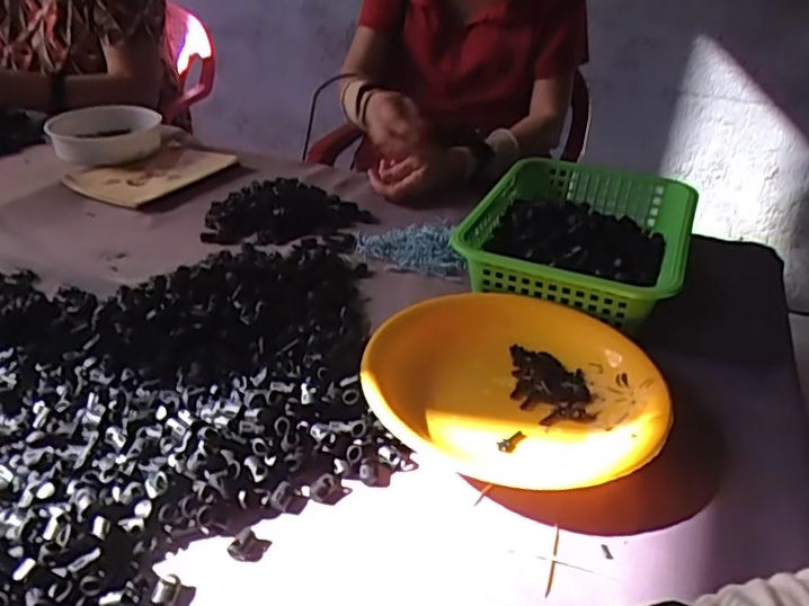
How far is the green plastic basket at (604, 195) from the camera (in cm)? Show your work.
Edges: (456, 227), (683, 285)
True size ≈ 27.0 cm
Size in the image = √((683 − 456)² + (285 − 227)²) = 234 px
Focal length ≈ 650 px
Distance = focal length × true size / size in the image = 650 × 27.0 / 234 = 75.0 cm
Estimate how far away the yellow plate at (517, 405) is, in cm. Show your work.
Edges: (361, 361), (673, 423)
True size ≈ 27.4 cm
Size in the image = √((673 − 361)² + (423 − 361)²) = 318 px
Distance = focal length × true size / size in the image = 650 × 27.4 / 318 = 56.0 cm
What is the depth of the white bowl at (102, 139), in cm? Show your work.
Edges: (43, 129), (162, 120)
True size ≈ 19.1 cm
Size in the image = √((162 − 43)² + (129 − 120)²) = 119 px
Distance = focal length × true size / size in the image = 650 × 19.1 / 119 = 104.3 cm
